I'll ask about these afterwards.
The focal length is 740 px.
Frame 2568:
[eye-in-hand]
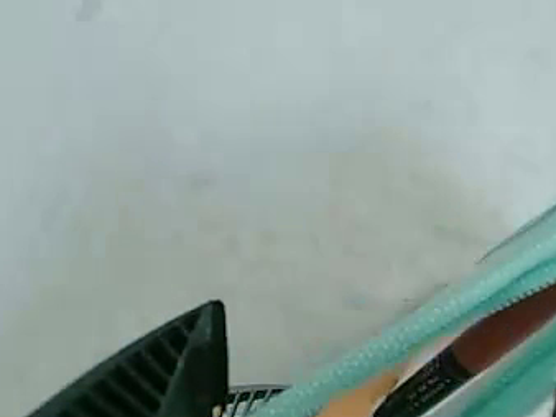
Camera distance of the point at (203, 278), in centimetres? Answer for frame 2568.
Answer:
37.7
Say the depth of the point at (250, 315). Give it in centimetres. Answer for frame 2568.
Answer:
36.5
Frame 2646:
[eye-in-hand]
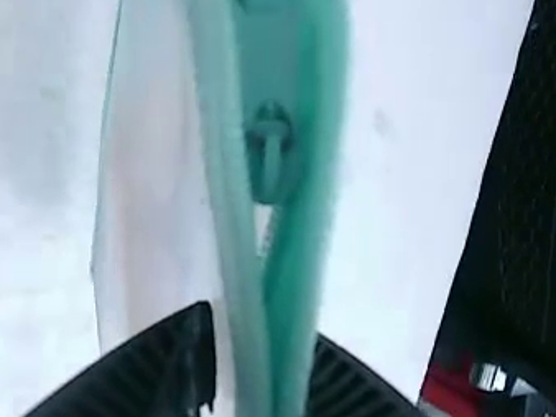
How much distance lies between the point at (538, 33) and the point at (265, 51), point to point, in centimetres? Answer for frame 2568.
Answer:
14.4
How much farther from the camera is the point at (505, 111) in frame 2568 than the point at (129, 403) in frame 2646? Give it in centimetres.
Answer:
27.0
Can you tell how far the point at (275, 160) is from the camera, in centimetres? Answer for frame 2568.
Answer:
39.2
